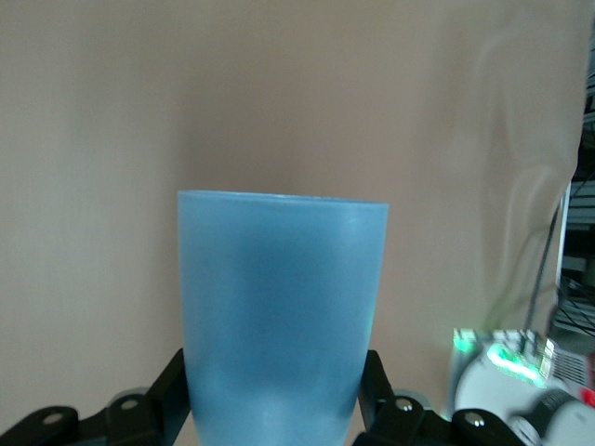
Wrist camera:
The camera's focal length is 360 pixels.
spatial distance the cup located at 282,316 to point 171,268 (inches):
12.5
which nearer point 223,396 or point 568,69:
point 223,396
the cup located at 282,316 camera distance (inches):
5.1
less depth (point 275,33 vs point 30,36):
point 30,36
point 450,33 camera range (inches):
22.5
